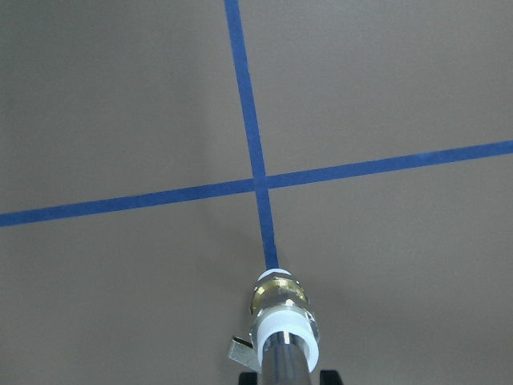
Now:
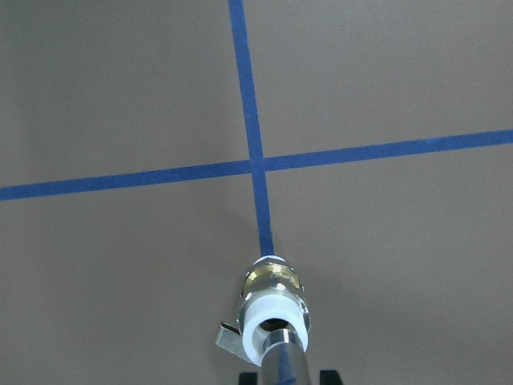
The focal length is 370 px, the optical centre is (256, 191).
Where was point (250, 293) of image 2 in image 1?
[261, 310]
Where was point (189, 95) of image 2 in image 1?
[193, 118]
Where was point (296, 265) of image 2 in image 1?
[301, 277]
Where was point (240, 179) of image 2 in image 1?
[244, 197]
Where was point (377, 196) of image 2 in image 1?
[375, 208]
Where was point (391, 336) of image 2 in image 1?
[391, 340]
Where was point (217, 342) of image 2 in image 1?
[230, 356]
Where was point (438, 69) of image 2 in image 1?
[428, 88]
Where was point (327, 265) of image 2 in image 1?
[329, 275]
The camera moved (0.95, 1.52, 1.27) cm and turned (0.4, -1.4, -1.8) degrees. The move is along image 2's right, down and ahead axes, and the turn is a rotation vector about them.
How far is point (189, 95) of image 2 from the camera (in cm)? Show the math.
In image 1: (193, 118)
Lens distortion: small
Without the rotation = (193, 118) rotated by (-0.4, 1.4, 1.8) degrees = (205, 119)
Shift in y = 119 - 95 = 24 px
Pixels from centre = 119 - 191 = -72 px
Depth = (focal length * move down - pixels from centre * move ahead) / shift = (370 * 1.52 - (-72) * 1.27) / 24 = (562.4 - (-91.44)) / 24 = 653.84 / 24 = 27.2 cm
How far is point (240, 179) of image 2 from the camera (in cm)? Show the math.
In image 1: (244, 197)
Lens distortion: small
Without the rotation = (244, 197) rotated by (-0.4, 1.4, 1.8) degrees = (253, 199)
Shift in y = 199 - 179 = 20 px
Pixels from centre = 199 - 191 = 8 px
Depth = (focal length * move down - pixels from centre * move ahead) / shift = (370 * 1.52 - 8 * 1.27) / 20 = (562.4 - 10.16) / 20 = 552.24 / 20 = 27.6 cm
